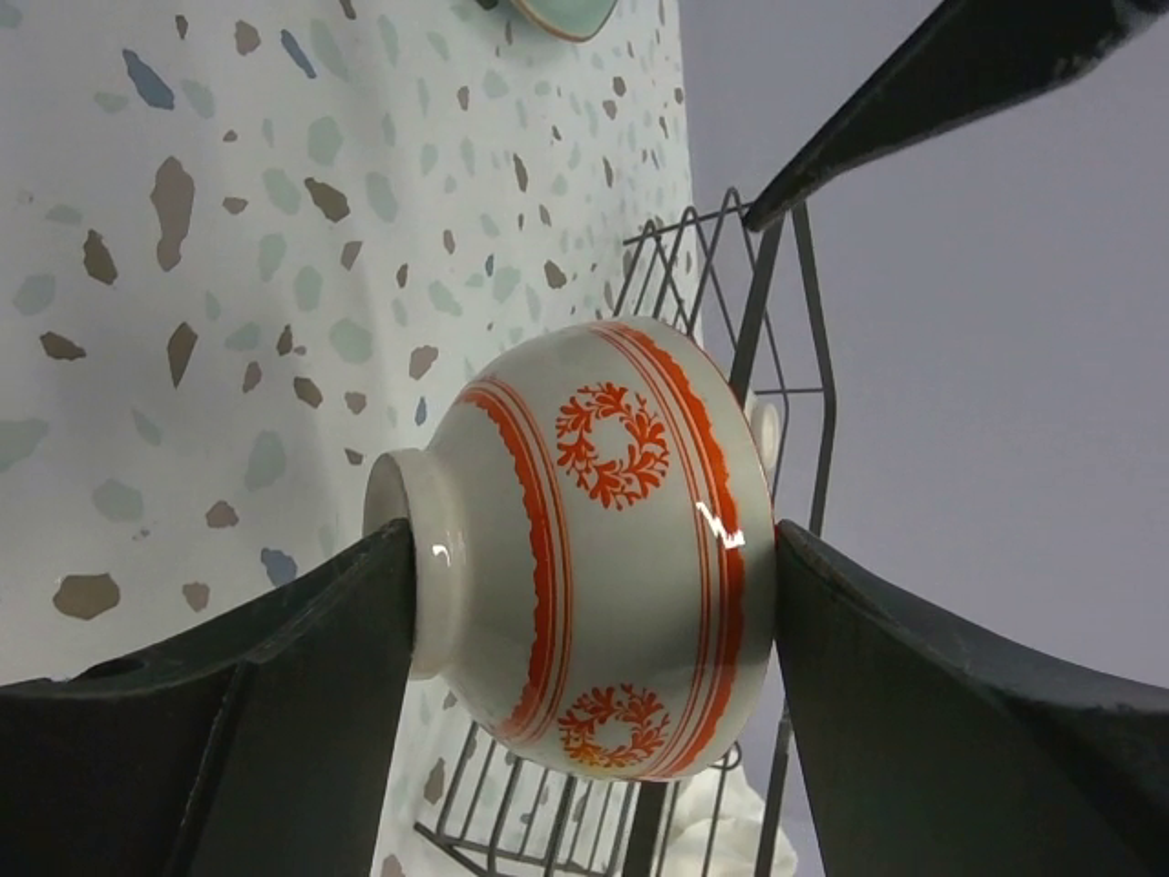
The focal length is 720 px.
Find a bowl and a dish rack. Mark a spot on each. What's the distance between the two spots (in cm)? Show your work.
Bowl: at (587, 497), depth: about 12.6 cm
Dish rack: at (631, 845), depth: about 24.4 cm
Gap in the image plane: about 12.8 cm
Depth gap = 24.4 - 12.6 = 11.8 cm
Straight-line distance = sqrt(gap in the image plane^2 + depth gap^2) = sqrt(12.8^2 + 11.8^2) = 17.4 cm
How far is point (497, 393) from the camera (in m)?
0.142
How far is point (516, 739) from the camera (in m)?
0.136
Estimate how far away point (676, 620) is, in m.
0.125
